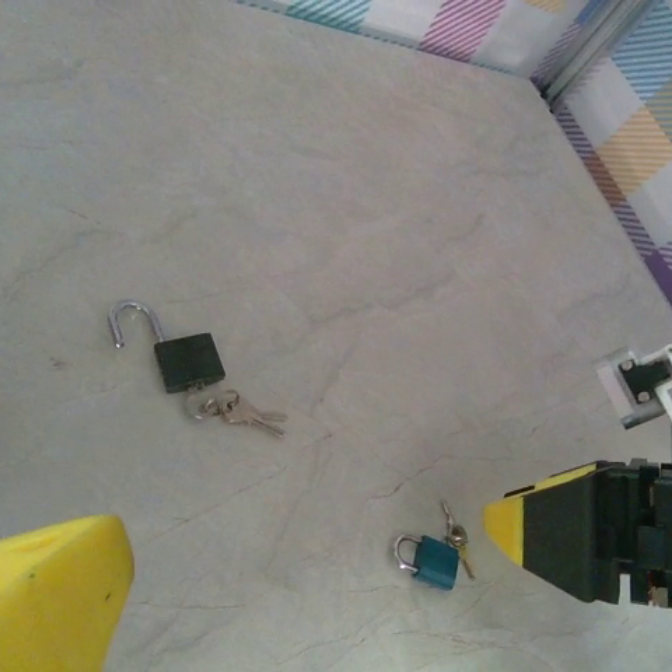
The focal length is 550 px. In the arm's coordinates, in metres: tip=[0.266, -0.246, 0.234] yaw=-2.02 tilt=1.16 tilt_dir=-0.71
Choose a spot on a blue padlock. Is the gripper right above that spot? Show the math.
Blue padlock: at (427, 562)
Where the gripper would land: (159, 667)
Error right in the image ≈ 0.134 m
Error up in the image ≈ 0.059 m
Image right, in the arm's axes = (cos(yaw), sin(yaw)) = (cos(-2.02), sin(-2.02)) = (-0.434, -0.901)
Image up, in the arm's axes = (-sin(yaw), cos(yaw)) = (0.901, -0.434)
Move = error right · image right + error up · image up = 0.134 · (-0.434, -0.901) + 0.059 · (0.901, -0.434) = (-0.005, -0.146) m
New position = tip + move = (0.266, -0.246) + (-0.005, -0.146) = (0.261, -0.392) m
Length of the move = √((-0.005)² + (-0.146)²) = 0.146 m
Lined up (within 0.02 m)? 0.146 ≥ 0.02, so no
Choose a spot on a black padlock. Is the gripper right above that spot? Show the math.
Black padlock: at (188, 361)
Where the gripper would land: (159, 667)
Error right in the image ≈ -0.023 m, after correcting for the viewing angle (in raw pixels, the point is right of the landing spot)
Error up in the image ≈ 0.144 m
Image right, in the arm's axes = (cos(yaw), sin(yaw)) = (cos(-2.02), sin(-2.02)) = (-0.434, -0.901)
Image up, in the arm's axes = (-sin(yaw), cos(yaw)) = (0.901, -0.434)
Move = error right · image right + error up · image up = -0.023 · (-0.434, -0.901) + 0.144 · (0.901, -0.434) = (0.140, -0.042) m
New position = tip + move = (0.266, -0.246) + (0.140, -0.042) = (0.406, -0.288) m
Length of the move = √(0.140² + (-0.042)²) = 0.146 m
Lined up (within 0.02 m)? 0.146 ≥ 0.02, so no
